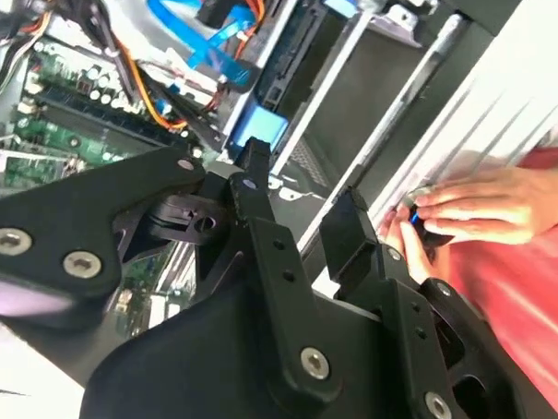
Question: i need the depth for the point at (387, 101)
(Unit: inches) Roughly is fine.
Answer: Estimated at 10 inches.

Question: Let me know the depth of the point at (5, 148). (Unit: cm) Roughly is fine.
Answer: 32 centimeters from the camera.

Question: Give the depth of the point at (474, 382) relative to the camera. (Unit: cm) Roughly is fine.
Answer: 9 centimeters, roughly.

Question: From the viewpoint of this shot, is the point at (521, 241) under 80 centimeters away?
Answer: Yes

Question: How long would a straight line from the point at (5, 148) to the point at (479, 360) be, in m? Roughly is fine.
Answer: approx 0.39 meters

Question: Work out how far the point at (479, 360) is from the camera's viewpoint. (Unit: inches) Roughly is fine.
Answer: It's roughly 4 inches from the lens.

